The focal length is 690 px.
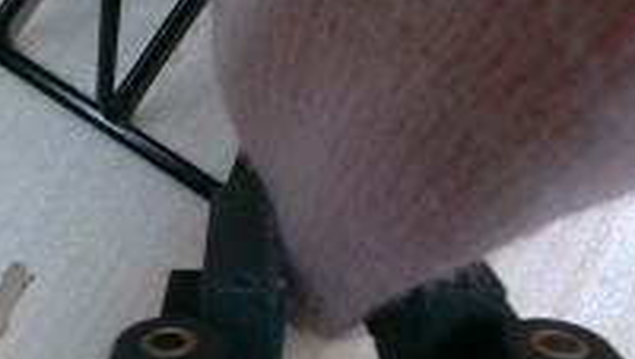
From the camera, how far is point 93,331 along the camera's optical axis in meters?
0.14

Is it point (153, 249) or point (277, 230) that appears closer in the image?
point (277, 230)

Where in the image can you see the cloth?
[569,14]

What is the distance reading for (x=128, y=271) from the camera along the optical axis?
14.3cm

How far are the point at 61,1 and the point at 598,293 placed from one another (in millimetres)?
132

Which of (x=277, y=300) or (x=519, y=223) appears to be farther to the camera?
(x=277, y=300)

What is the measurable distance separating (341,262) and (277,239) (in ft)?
0.05

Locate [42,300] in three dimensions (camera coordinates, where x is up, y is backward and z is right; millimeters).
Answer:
(-26, -142, -58)

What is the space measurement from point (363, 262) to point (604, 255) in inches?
3.70

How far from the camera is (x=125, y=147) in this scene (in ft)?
0.48

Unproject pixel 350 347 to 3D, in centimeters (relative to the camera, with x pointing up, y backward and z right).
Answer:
(-3.5, -14.4, 0.7)

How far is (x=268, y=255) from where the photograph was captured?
8.4cm

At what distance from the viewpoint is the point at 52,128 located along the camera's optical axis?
0.479 ft

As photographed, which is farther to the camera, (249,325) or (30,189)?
(30,189)

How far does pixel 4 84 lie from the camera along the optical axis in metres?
0.15

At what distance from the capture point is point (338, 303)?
90 millimetres

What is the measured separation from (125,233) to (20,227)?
0.02 m

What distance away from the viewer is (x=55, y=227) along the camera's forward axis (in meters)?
0.14
